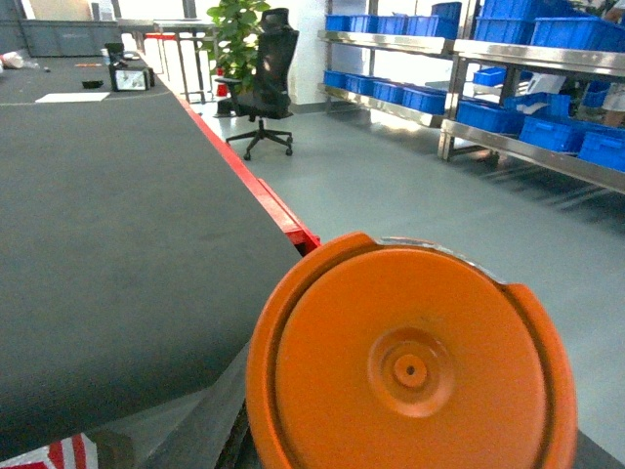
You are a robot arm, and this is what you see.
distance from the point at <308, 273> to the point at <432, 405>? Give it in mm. 31mm
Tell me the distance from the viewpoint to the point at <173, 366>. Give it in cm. 40.7cm
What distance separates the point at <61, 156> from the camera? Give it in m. 0.881m
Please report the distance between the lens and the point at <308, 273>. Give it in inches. 2.8in
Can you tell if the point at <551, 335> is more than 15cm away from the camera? No
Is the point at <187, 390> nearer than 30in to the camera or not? Yes
